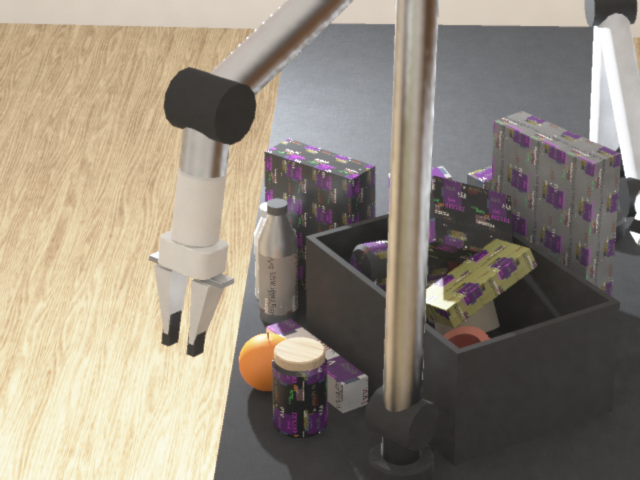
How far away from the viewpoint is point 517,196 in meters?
2.924

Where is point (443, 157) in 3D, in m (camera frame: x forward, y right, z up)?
(3.501, 0.213, 0.142)

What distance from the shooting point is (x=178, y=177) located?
2.108 metres

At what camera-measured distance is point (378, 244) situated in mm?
2844

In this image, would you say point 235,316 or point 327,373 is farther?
point 235,316

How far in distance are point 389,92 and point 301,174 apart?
79.1 centimetres

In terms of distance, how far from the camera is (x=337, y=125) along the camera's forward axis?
142.60 inches

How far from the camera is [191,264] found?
6.959ft

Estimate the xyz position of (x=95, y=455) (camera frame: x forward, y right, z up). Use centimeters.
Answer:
(432.5, -47.7, -45.8)

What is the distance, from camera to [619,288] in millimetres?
3082

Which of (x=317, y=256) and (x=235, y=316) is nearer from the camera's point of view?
(x=317, y=256)

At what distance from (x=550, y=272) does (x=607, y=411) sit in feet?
0.675

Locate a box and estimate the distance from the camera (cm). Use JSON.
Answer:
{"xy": [465, 219], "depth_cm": 280.9}

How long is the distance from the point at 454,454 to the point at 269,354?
0.304 m

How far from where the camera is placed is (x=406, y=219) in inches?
96.15

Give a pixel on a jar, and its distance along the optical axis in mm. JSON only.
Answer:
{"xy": [300, 387], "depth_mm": 2674}

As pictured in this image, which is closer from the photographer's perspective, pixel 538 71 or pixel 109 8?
pixel 538 71

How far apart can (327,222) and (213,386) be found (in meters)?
1.630

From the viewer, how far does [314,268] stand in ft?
9.412
